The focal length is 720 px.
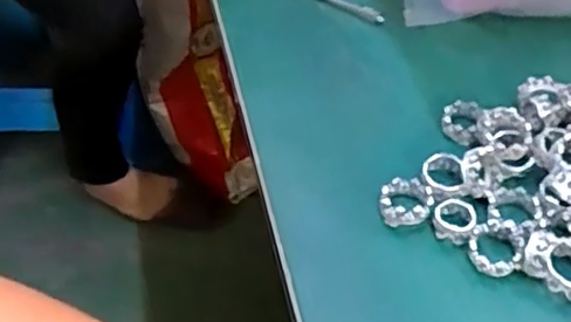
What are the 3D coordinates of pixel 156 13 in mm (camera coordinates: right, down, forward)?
(-217, -250, 1215)

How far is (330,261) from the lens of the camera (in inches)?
14.98

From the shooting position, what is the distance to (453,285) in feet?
1.22

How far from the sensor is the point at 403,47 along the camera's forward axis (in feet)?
1.65

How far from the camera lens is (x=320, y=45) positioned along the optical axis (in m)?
0.51

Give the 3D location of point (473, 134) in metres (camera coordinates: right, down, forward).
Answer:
(0.113, -0.016, 0.425)

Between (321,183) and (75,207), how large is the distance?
1.01 m

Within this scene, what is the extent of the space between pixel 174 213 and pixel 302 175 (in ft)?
3.07

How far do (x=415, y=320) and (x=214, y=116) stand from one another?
980mm

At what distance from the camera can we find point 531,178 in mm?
409

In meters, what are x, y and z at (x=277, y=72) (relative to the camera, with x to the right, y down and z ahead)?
(-0.005, -0.062, 0.499)

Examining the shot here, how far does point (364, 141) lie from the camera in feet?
1.48

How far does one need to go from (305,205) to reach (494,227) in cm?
10.4

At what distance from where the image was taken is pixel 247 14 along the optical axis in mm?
538

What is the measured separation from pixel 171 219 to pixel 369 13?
888mm

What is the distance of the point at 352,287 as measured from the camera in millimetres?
372

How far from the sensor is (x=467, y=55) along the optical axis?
49.5 cm

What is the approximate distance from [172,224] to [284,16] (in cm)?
85.6
